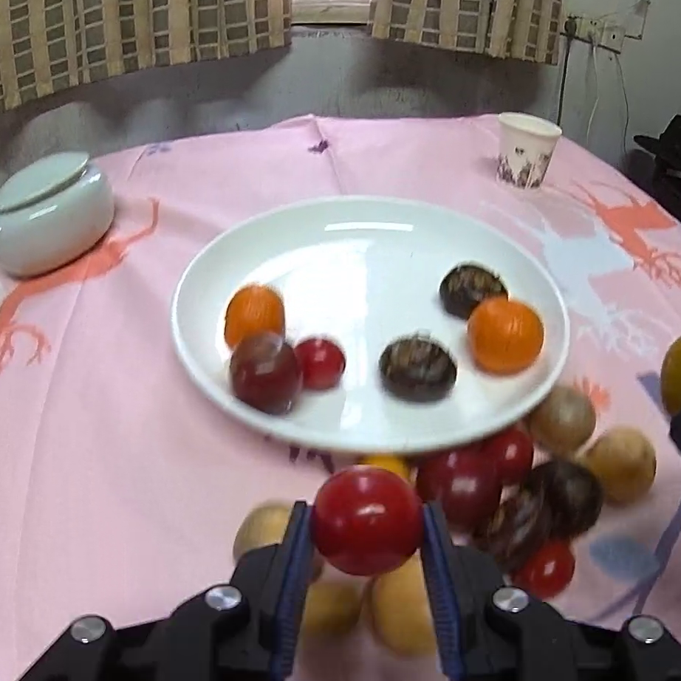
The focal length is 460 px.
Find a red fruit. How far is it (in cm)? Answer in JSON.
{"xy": [366, 529], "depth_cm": 10.5}
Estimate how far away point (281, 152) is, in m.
0.481
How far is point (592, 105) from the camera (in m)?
0.985
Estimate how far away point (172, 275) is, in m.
0.325
